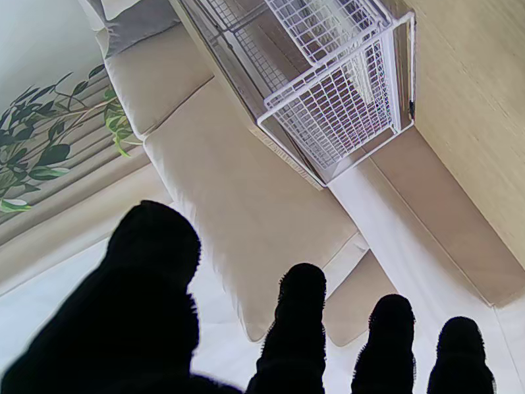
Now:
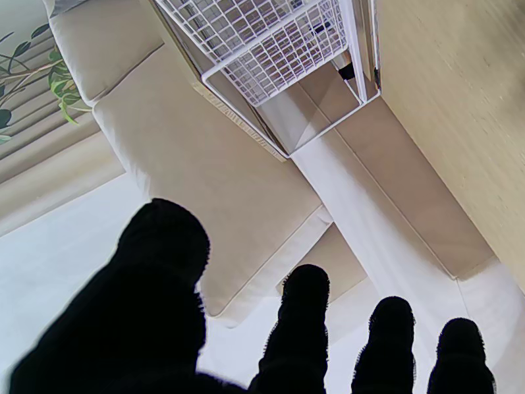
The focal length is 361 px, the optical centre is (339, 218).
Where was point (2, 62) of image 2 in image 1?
[63, 101]
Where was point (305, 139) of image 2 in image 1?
[341, 168]
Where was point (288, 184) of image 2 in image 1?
[324, 211]
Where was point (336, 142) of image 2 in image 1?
[371, 171]
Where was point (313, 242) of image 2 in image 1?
[349, 269]
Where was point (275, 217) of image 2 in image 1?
[311, 243]
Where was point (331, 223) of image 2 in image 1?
[367, 249]
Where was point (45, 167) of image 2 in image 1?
[98, 196]
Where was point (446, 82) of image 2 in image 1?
[488, 120]
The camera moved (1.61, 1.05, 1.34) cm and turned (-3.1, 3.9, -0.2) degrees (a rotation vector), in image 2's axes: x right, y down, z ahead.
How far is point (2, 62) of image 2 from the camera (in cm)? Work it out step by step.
Match in image 1: (63, 101)
Lens distortion: too large to triangulate
Estimated depth ≈ 59.6 cm
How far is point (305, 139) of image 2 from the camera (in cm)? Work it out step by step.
Match in image 1: (341, 168)
Lens distortion: small
Corrected for the turn = (341, 168) rotated by (3.1, -3.9, 0.2) degrees = (317, 148)
Disparity in x = 317 − 305 = 12 px
Pixels from centre = 317 − 339 = -22 px
Depth = (focal length × move right − pixels from centre × move ahead) / disparity = (361 × 1.61 − (-22) × 1.34) / 12 = (581.21 − (-29.48)) / 12 = 610.69 / 12 = 50.9 cm
